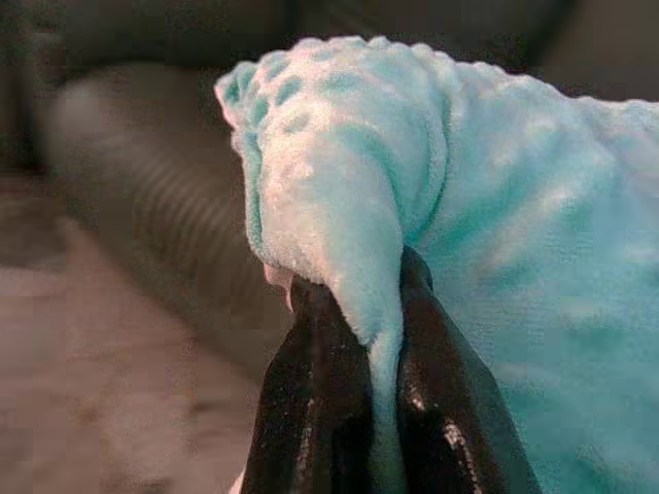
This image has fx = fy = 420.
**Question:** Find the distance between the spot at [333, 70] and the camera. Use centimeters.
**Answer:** Around 11.7 cm.

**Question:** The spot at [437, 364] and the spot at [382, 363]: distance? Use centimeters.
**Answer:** Around 0.8 cm.

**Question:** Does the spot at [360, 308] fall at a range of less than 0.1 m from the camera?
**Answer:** Yes.

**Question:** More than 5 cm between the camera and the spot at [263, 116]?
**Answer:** Yes.

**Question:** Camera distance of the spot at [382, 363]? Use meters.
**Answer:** Around 0.063 m.

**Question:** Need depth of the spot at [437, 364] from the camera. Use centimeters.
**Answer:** Around 6.1 cm.

